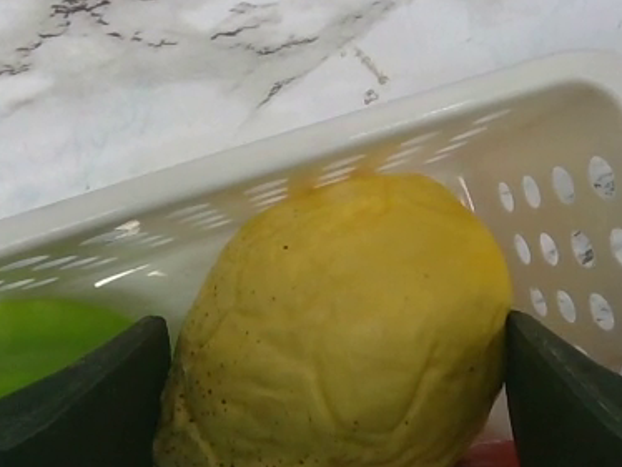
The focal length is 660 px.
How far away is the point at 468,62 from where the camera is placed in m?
0.19

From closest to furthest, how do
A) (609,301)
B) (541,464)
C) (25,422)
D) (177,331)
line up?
1. (25,422)
2. (541,464)
3. (609,301)
4. (177,331)

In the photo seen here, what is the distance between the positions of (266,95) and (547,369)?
0.384 ft

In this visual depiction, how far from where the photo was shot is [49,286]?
0.17 meters

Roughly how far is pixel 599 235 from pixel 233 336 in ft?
0.25

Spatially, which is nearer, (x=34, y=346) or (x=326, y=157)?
(x=326, y=157)

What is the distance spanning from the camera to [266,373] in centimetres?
11.6

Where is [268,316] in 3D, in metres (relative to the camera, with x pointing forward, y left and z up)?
(0.118, 0.007, -0.015)

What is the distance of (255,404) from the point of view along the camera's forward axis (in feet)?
0.38

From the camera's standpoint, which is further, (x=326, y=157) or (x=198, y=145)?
(x=198, y=145)

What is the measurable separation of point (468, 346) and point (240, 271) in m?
0.04

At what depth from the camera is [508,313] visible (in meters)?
0.13

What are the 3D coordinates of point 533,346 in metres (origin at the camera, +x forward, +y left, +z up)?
(0.119, -0.041, -0.021)

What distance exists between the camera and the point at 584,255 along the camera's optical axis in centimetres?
14.5

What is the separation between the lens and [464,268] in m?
0.12

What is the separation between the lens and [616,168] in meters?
0.12

